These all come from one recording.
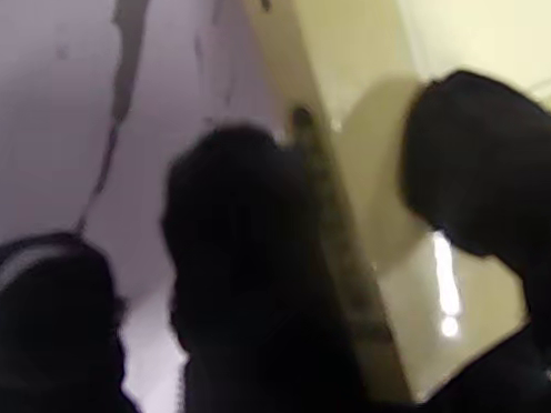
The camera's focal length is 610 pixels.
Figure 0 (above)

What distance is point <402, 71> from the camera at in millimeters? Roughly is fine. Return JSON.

{"estimate_mm": 114}

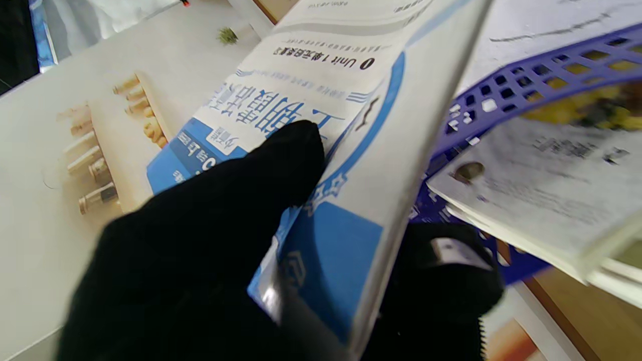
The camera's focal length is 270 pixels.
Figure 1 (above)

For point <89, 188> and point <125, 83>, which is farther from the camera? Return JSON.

{"estimate": "point <125, 83>"}

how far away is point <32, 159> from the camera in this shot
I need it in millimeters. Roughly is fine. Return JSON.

{"estimate_mm": 855}

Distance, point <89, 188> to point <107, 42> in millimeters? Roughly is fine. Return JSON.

{"estimate_mm": 622}

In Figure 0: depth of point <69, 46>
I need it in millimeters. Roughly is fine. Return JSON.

{"estimate_mm": 120}

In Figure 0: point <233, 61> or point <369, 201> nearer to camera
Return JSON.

{"estimate": "point <369, 201>"}

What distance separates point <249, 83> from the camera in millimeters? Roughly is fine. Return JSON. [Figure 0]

{"estimate_mm": 158}

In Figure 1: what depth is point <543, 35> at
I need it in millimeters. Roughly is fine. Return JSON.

{"estimate_mm": 302}

